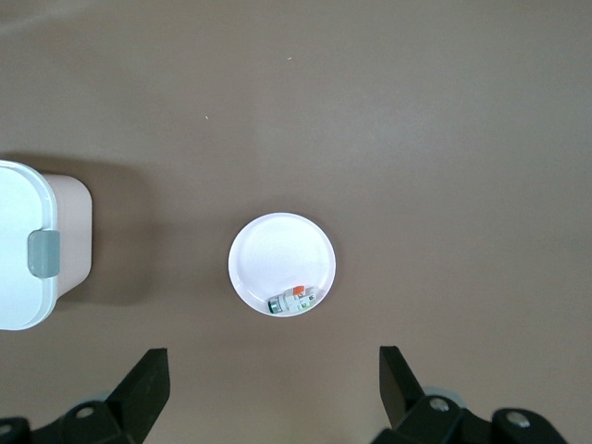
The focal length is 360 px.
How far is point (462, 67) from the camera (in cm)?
57.5
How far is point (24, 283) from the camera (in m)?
0.48
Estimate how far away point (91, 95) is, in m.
0.60
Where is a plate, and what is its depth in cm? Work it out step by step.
Position in the image: (282, 252)
Edges: (228, 265), (335, 265)
Span in pixels = 335 - 228 = 107 px
Actual span ≈ 18.4 cm
Depth = focal length * actual span / span in pixels = 360 * 18.4 / 107 = 61.9 cm
